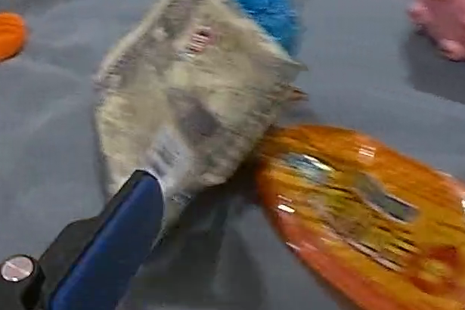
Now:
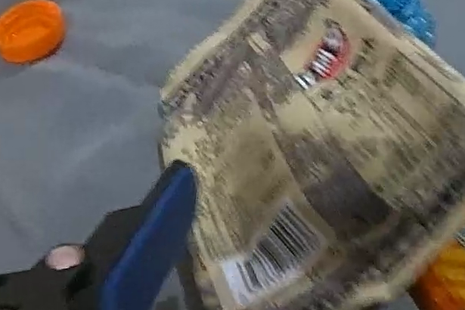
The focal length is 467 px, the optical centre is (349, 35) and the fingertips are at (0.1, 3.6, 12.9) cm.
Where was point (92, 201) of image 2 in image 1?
[44, 157]
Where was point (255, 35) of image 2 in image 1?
[158, 28]
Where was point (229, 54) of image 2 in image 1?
[141, 43]
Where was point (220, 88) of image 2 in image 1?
[134, 67]
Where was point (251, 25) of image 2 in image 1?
[157, 22]
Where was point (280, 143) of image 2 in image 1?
[166, 95]
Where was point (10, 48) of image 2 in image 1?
out of view
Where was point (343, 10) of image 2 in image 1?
[212, 6]
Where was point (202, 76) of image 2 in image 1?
[122, 61]
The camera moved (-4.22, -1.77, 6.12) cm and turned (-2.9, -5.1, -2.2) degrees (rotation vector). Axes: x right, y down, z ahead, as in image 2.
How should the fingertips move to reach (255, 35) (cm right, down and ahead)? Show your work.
Match in image 1: (158, 28)
Lens distortion: too large to triangulate
Depth ~ 16.6 cm
Right of the camera = (x - centre x) * depth / focal length = (255 - 349) * 16.6 / 467 = -3.3 cm
Down from the camera = (y - centre y) * depth / focal length = (35 - 35) * 16.6 / 467 = 0.0 cm
Offset = (right, down, depth) - fingertips = (-3.3, 0.0, 16.6) - (0.1, 3.6, 12.9) = (-3.4, -3.6, 3.7) cm
Would the fingertips close on that exact spot? no
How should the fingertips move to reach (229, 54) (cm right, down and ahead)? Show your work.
Match in image 1: (141, 43)
Lens distortion: large, but it has little effect on this depth
Corrected for the turn = (141, 43) rotated by (2.9, 5.1, 2.2) degrees = (189, 13)
Parallax in y = 13 - 54 = -41 px
Pixels from centre = 13 - 35 = -22 px
Depth = (focal length * move down - pixels from centre * move ahead) / parallax = (467 * (-1.77) - (-22) * 6.12) / (-41) = (-826.59 - (-134.64)) / (-41) = -691.95 / (-41) = 16.9 cm
Right of the camera ~ -4.5 cm
Down from the camera ~ 0.7 cm
Offset = (right, down, depth) - fingertips = (-4.5, 0.7, 16.9) - (0.1, 3.6, 12.9) = (-4.6, -2.9, 4.0) cm
Would the fingertips close on that exact spot? no
